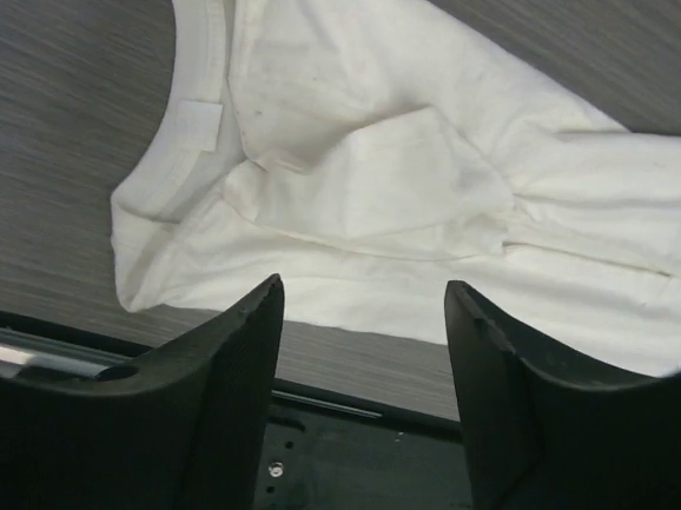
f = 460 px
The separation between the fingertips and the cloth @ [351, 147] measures 19.7cm.
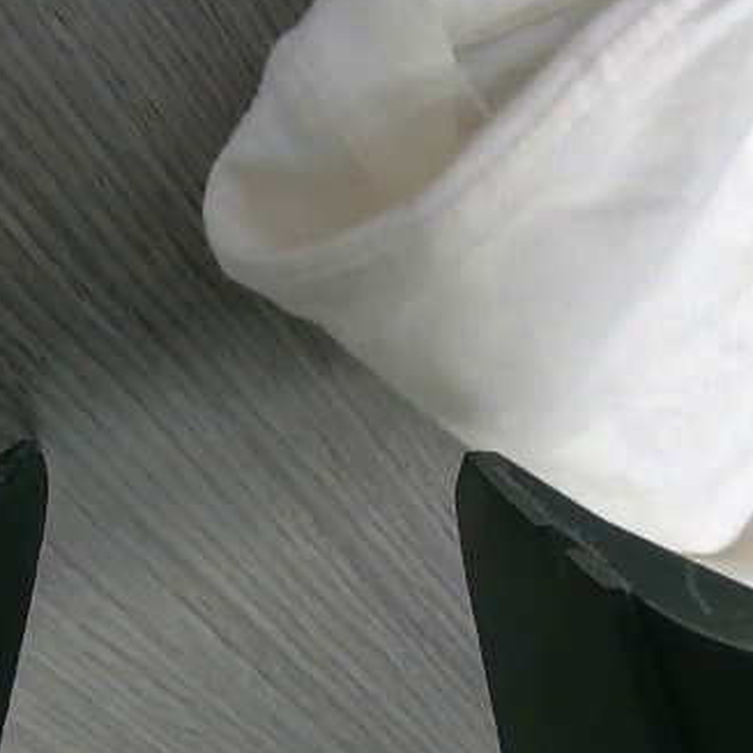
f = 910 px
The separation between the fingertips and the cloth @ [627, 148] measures 7.8cm.
